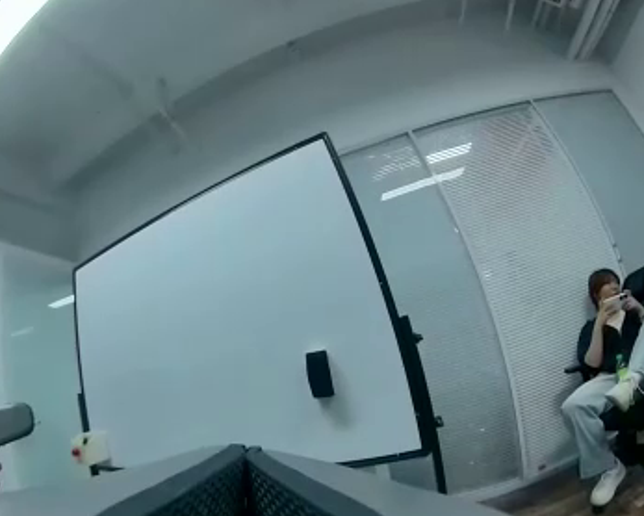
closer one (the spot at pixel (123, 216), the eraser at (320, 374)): eraser at (320, 374)
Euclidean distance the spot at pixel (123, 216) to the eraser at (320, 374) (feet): 7.6
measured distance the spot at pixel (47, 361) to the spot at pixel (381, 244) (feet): 8.4
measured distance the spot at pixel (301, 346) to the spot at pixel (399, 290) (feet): 3.8
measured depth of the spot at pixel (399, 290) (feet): 5.6
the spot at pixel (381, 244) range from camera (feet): 5.8
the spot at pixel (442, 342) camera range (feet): 5.2
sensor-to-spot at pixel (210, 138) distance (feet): 7.0
